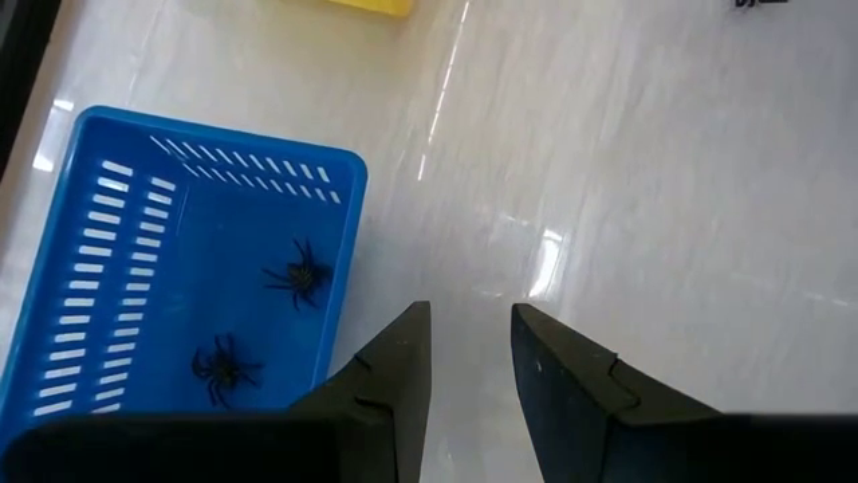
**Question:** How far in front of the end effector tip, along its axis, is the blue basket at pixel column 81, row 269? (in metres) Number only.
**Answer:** 0.062

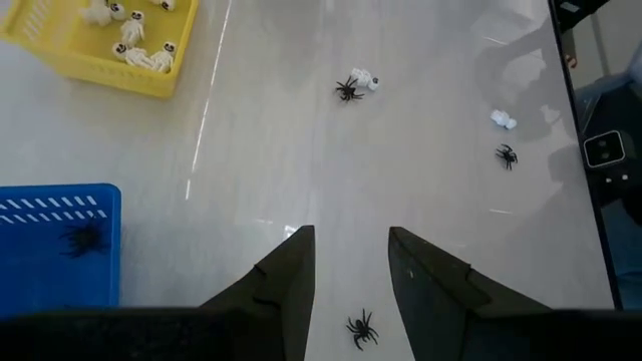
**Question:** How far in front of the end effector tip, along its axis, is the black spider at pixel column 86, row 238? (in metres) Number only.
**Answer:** 0.118

